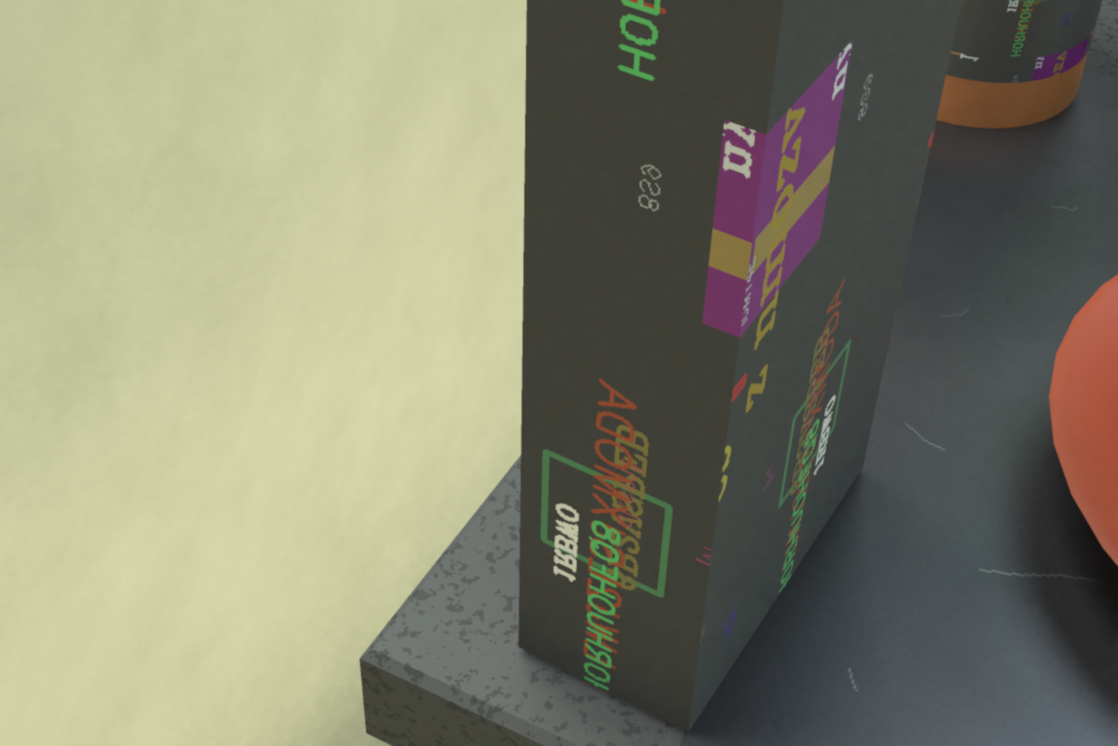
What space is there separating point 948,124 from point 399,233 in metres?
0.455

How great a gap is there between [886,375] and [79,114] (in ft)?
1.156

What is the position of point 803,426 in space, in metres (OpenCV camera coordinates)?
(0.045, 0.010, 0.305)

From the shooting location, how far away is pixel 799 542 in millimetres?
340

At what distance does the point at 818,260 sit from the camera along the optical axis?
0.891 feet

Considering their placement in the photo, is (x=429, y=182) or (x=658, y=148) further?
(x=429, y=182)

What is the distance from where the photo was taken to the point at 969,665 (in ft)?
1.084

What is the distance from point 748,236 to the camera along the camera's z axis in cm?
23.6

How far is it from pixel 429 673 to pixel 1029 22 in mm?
247

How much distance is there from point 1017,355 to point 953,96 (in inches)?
3.89

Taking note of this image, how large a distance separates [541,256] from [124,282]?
45.2 cm

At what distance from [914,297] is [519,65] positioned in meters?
0.563

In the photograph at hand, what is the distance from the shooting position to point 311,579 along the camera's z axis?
3.055ft

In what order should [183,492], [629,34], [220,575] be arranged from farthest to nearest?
[220,575] > [183,492] > [629,34]

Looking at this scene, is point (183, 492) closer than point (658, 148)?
No

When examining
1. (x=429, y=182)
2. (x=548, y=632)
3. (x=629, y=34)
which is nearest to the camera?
(x=629, y=34)

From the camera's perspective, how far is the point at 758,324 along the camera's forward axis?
0.255 meters

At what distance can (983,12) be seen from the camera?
0.446m

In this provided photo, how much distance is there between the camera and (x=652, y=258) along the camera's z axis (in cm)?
24.8

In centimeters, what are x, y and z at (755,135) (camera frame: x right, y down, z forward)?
(2.7, -3.2, 22.5)

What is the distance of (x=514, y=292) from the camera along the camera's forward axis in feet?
3.455

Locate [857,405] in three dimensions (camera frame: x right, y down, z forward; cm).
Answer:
(6.1, 0.7, 34.0)

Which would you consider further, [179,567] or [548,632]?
[179,567]
